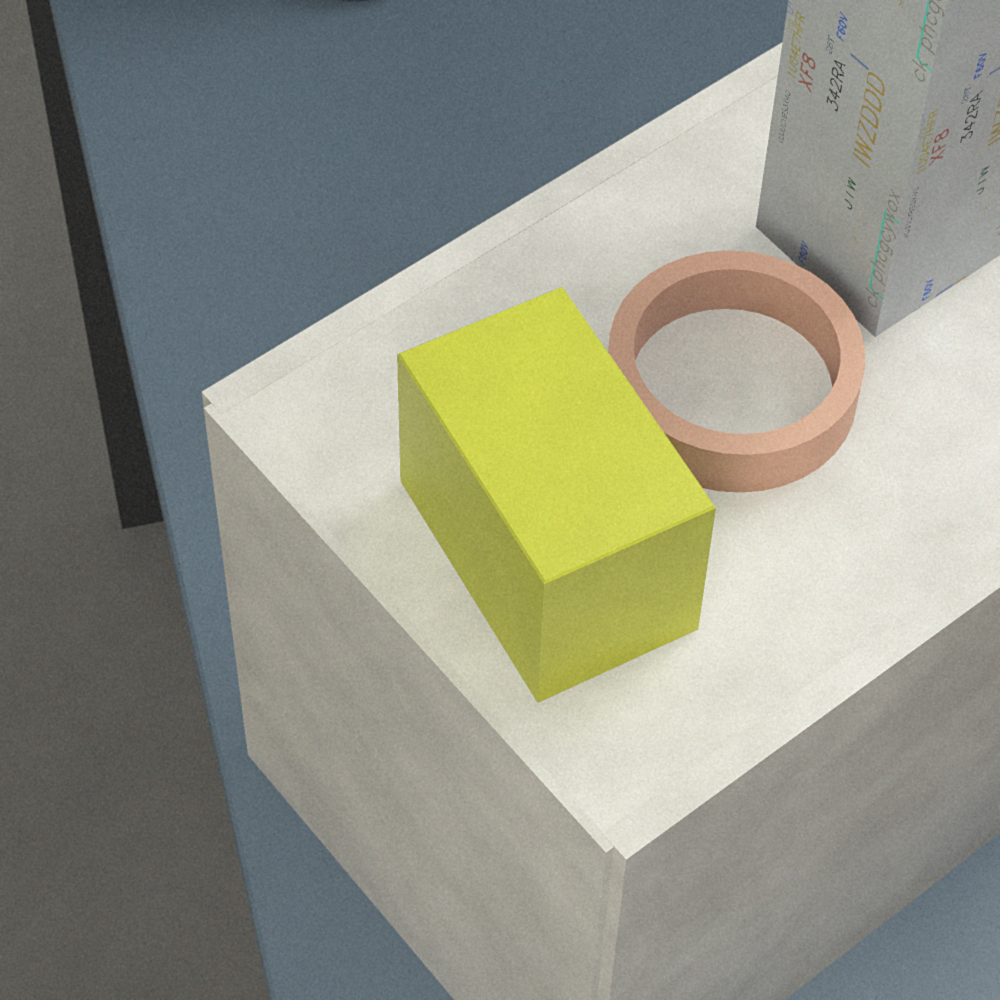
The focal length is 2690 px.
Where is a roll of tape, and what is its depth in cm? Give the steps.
Pixel: (775, 300)
Edge pixels: (679, 259), (821, 464)
Span in the image = √((821 - 679)² + (464 - 259)²) = 249 px
Real span ≈ 9.7 cm
Distance = focal length × real span / span in the image = 2690 × 9.7 / 249 = 104.8 cm
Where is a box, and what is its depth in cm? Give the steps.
Pixel: (552, 492)
Edge pixels: (456, 330), (653, 649)
Span in the image = √((653 - 456)² + (649 - 330)²) = 375 px
Real span ≈ 13.1 cm
Distance = focal length × real span / span in the image = 2690 × 13.1 / 375 = 94.0 cm
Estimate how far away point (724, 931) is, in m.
1.03
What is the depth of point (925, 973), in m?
1.16
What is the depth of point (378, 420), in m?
0.99
